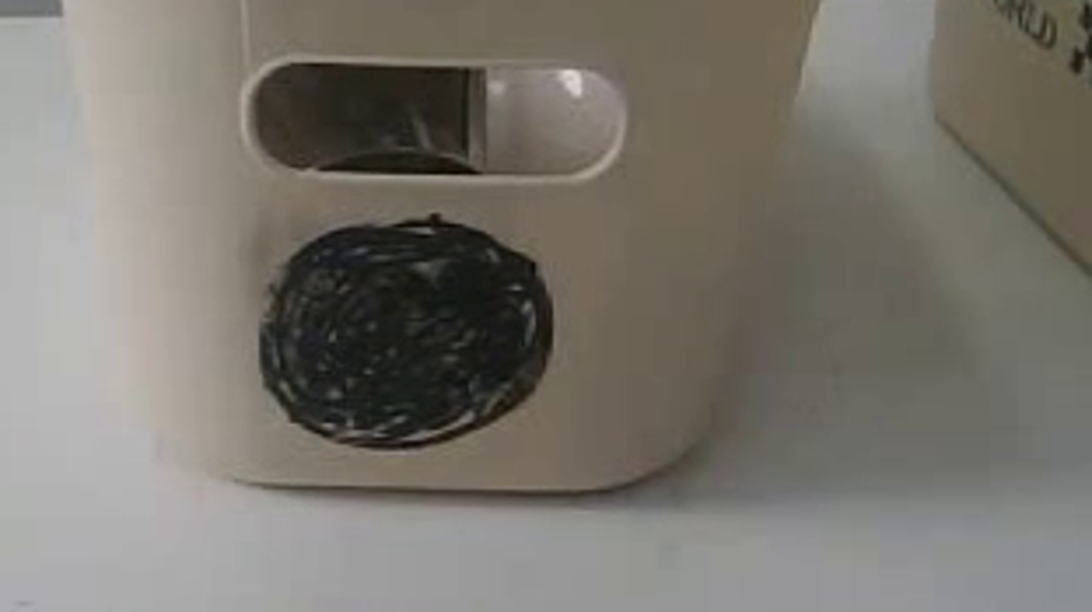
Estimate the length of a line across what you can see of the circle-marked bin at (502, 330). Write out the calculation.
Physical size ≈ 15.4 cm
Edges: (82, 96), (792, 96)
Size in pixels = 792 - 82 = 710 px
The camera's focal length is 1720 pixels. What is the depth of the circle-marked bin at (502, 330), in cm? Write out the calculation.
Depth = focal length · physical size / size in pixels = 1720 · 15.4 / 710 = 37.3 cm
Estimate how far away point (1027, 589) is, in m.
0.405
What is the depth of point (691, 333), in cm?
40.6
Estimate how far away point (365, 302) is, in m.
0.385
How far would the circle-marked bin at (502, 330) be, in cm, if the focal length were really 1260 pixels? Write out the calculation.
Depth = focal length · physical size / size in pixels = 1260 · 15.4 / 710 = 27.3 cm
